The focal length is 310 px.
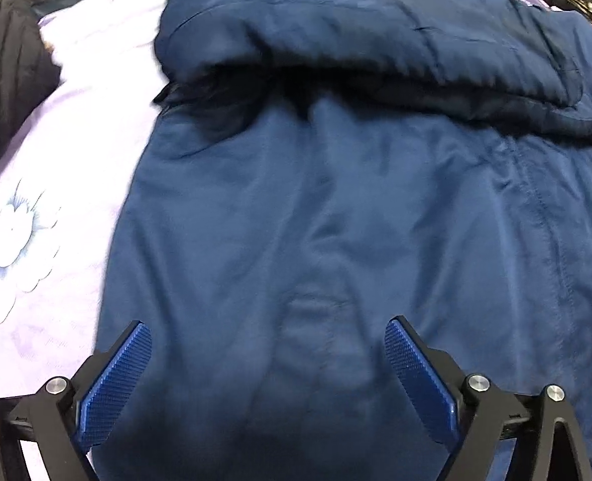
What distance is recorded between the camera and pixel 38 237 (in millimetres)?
190

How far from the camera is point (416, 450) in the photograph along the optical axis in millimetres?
114

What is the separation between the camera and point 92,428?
58mm

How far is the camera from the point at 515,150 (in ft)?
0.65

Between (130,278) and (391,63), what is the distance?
0.664 ft

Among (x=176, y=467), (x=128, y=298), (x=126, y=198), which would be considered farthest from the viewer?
(x=126, y=198)

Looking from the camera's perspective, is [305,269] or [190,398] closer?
[190,398]

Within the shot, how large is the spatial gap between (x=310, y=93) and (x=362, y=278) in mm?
126

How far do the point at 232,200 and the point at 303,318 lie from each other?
7.5 cm

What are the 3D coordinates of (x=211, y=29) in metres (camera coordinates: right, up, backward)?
(-0.048, 0.127, -0.148)

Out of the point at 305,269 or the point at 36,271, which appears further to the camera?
the point at 36,271

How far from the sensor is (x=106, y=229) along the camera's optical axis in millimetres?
192

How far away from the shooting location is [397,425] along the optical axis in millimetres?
122

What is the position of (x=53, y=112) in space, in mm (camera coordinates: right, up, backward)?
(-254, 137, -231)

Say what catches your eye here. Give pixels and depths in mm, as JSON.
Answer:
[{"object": "large navy jacket", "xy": [369, 207], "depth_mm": 167}, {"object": "lilac sheet", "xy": [33, 217], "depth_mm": 196}]

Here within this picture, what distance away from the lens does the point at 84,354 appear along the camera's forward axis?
0.16 metres

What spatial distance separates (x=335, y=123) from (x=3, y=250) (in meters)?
0.30

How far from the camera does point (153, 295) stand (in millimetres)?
145
